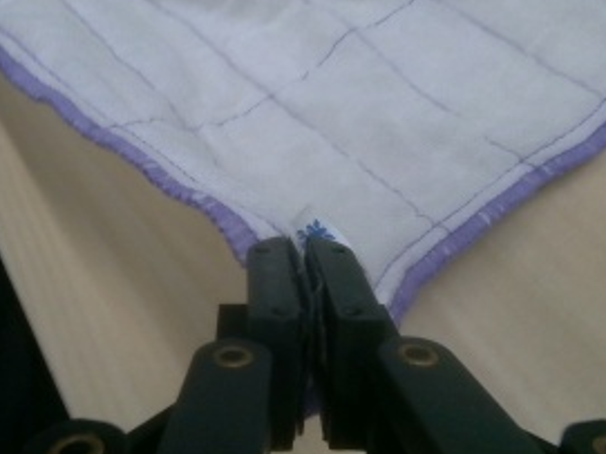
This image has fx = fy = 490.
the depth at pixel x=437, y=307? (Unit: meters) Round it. 0.15 m.
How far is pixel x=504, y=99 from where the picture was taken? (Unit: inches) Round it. 7 in.
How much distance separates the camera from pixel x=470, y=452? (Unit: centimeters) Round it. 5 cm.
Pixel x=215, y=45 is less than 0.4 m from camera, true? Yes.
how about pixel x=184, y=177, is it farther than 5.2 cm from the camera Yes.
